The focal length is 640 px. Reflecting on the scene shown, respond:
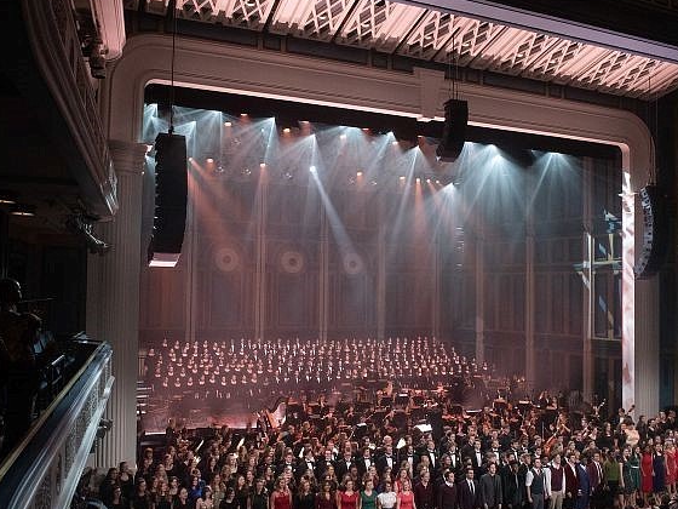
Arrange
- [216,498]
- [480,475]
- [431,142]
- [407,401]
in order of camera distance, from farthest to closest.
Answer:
[431,142]
[407,401]
[480,475]
[216,498]

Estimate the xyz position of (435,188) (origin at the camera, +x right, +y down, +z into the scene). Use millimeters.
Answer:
(3675, -2515, 24221)

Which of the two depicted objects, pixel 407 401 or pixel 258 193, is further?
pixel 258 193

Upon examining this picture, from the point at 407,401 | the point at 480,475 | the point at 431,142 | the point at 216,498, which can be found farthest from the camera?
the point at 431,142

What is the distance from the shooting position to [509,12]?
35.0ft

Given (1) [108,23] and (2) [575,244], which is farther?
(2) [575,244]

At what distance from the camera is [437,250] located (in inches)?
967

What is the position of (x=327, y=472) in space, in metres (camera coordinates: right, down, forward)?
(-0.17, 3.31, 9.68)

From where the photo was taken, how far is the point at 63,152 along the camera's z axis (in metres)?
5.00

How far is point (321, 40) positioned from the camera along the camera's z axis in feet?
44.0

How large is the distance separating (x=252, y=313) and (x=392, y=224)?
6.37 meters

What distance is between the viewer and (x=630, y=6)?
11.3 meters

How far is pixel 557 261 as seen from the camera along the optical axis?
65.7 feet

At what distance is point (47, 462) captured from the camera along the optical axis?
156 inches

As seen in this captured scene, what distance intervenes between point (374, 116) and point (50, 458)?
1180 cm

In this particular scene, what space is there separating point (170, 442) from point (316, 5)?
28.0 feet

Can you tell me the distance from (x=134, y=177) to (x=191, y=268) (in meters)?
8.95

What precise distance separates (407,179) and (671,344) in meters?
10.8

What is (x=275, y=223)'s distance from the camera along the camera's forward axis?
72.1 ft

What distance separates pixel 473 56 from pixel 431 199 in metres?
10.4

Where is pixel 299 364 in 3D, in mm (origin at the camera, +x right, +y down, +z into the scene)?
(-1159, 3252, 18981)

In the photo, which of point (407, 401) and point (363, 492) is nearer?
point (363, 492)

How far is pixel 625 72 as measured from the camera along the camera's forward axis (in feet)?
51.8
